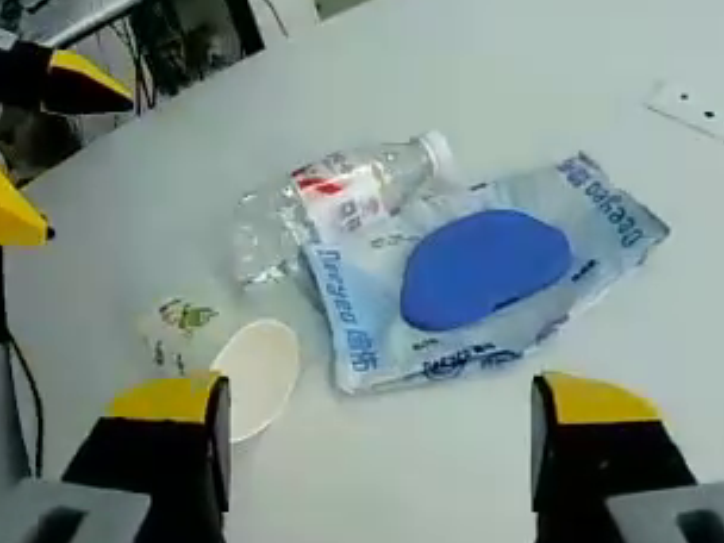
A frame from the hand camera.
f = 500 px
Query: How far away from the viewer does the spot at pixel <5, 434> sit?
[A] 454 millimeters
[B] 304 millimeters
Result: B
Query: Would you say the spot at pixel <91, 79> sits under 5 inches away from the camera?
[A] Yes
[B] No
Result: B
